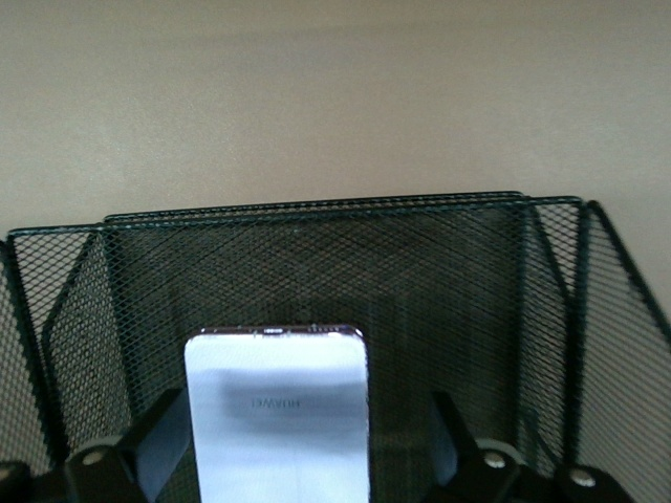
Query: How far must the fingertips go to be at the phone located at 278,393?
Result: 1.4 centimetres.
